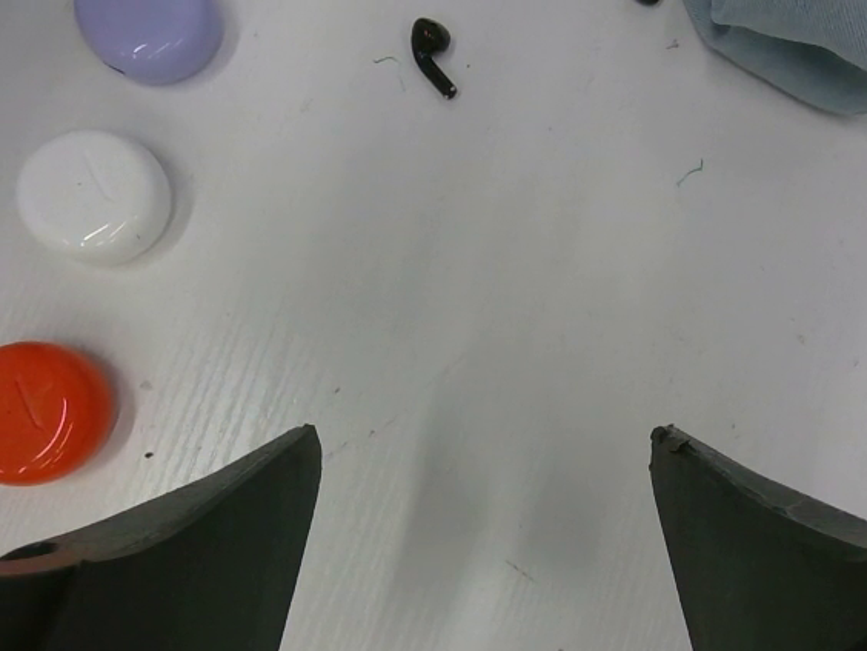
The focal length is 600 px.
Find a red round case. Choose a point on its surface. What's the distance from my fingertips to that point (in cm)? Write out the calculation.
Where the fingertips would meet: pixel (484, 439), depth ≈ 14.9 cm
Red round case: pixel (46, 410), depth ≈ 19.7 cm
Forward = object depth − fingertip depth = 19.7 − 14.9 = 4.8 cm
Right of the fingertips ≈ -14.6 cm
Down from the fingertips ≈ -0.4 cm
Distance = √(forward² + right² + down²) = √(4.8² + (-14.6)² + (-0.4)²) = 15.4 cm
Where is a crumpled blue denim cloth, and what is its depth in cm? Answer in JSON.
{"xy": [830, 46], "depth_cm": 21.6}
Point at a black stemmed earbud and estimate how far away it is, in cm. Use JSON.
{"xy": [429, 51], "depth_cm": 24.1}
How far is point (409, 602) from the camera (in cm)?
22.0
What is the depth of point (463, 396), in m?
0.231
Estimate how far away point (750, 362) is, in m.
0.245
